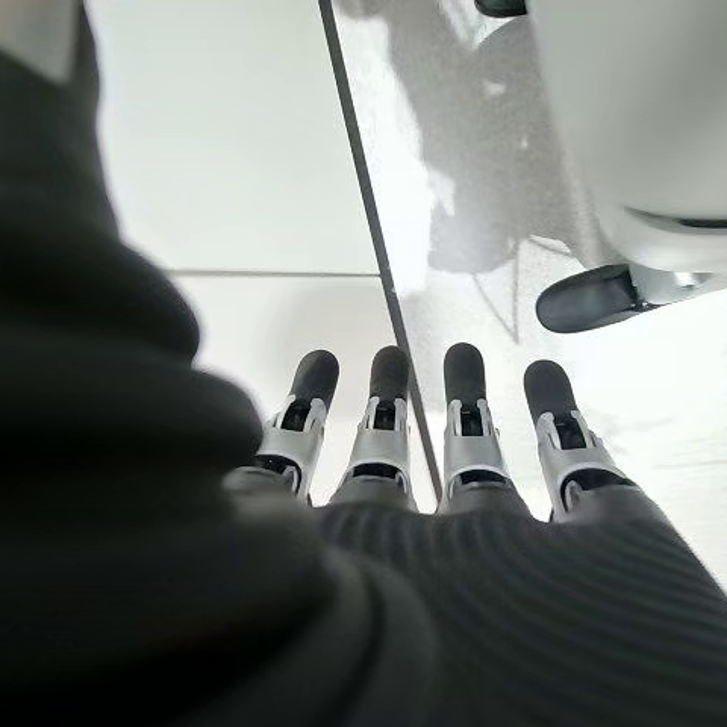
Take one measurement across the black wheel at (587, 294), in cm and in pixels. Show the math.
Real size ≈ 6.3 cm
Edge pixels: (580, 273), (598, 326)
Size in the image = √((598 − 580)² + (326 − 273)²) = 56 px
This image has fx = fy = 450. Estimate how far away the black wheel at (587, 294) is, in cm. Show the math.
Distance from the camera = focal length × real size ÷ size in the image = 450 × 6.3 ÷ 56 = 50.6 cm
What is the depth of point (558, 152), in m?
0.516
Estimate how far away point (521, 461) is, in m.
0.584
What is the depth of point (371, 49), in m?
0.562
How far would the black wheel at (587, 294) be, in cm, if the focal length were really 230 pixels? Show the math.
Distance from the camera = focal length × real size ÷ size in the image = 230 × 6.3 ÷ 56 = 25.9 cm
